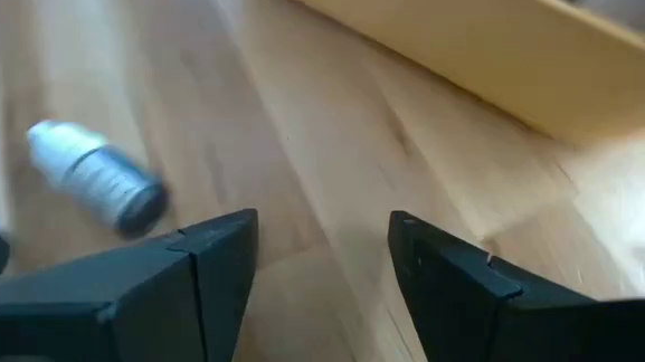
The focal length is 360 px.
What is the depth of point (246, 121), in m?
0.13
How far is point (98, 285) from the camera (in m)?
0.05
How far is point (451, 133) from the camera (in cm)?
13.3
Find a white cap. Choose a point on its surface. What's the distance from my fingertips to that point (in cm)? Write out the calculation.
Where the fingertips would meet: at (329, 224), depth ≈ 10.9 cm
White cap: at (62, 141), depth ≈ 11.1 cm
Forward = object depth - fingertip depth = 11.1 - 10.9 = 0.2 cm
Right of the fingertips ≈ -8.3 cm
Down from the fingertips ≈ -2.5 cm
Distance = √(forward² + right² + down²) = √(0.2² + (-8.3)² + (-2.5)²) = 8.7 cm
